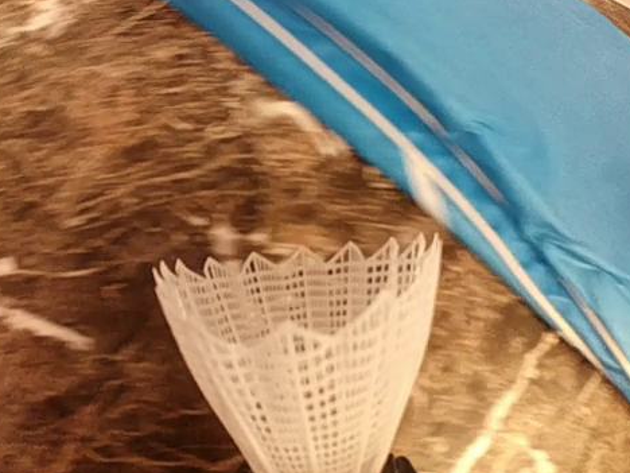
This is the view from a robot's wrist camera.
**The spot at (349, 139) closer than the spot at (298, 291)? Return a boolean.**
False

**Which is farther out, the spot at (41, 221) or the white shuttlecock at (302, 380)?**
The spot at (41, 221) is further away.

**Let me know the depth of the spot at (427, 390).**
That's 0.153 m.

**Based on this photo, what's the distance between the spot at (96, 96) and the white shuttlecock at (302, 380)?**
Around 0.142 m.

**Tell me the distance from the viewpoint to the spot at (501, 33).**
Somewhere near 0.187 m.

**Can you tell how far the spot at (96, 96) is from the camera?**
Looks like 0.157 m.

